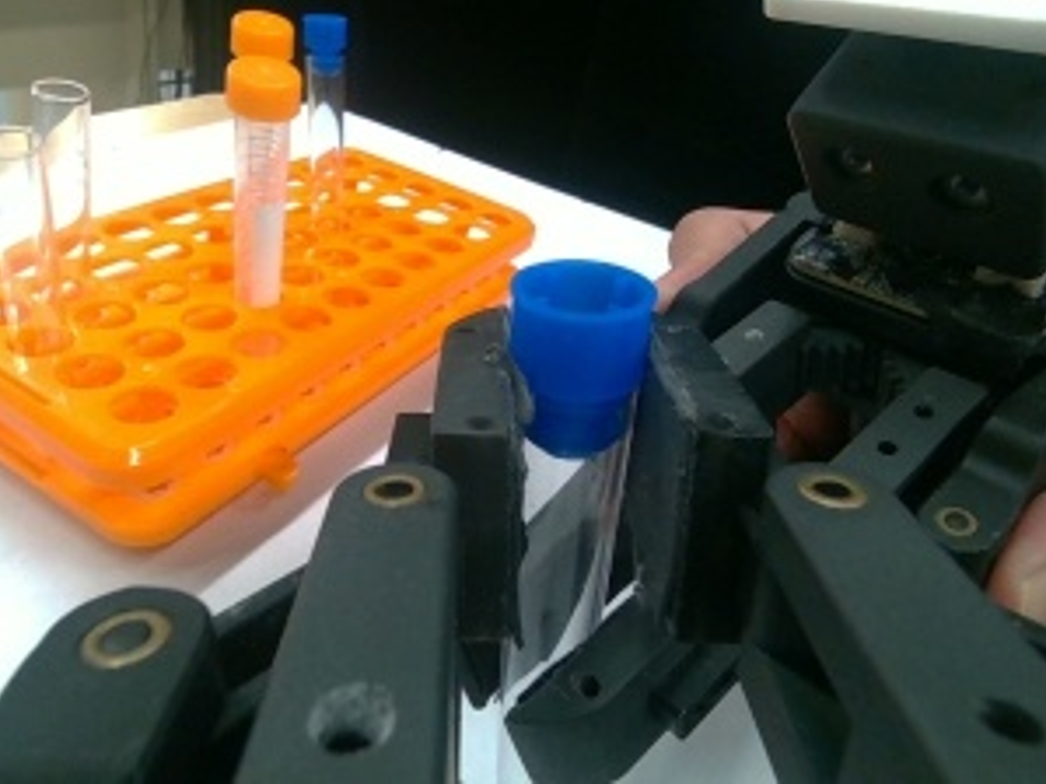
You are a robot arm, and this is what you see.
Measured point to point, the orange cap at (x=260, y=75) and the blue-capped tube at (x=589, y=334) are 163mm apart.
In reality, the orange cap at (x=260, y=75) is 19mm wide.
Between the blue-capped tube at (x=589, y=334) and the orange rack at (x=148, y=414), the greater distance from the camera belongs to the orange rack.
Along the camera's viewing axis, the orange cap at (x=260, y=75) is 213mm out.
